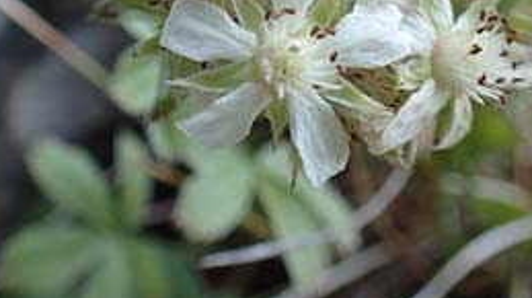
the white flower near column 284, row 58 or the palmate leaf near column 302, row 214 in front:
The white flower
estimated 3D distance, the palmate leaf near column 302, row 214 to the white flower near column 284, row 58:
67 millimeters
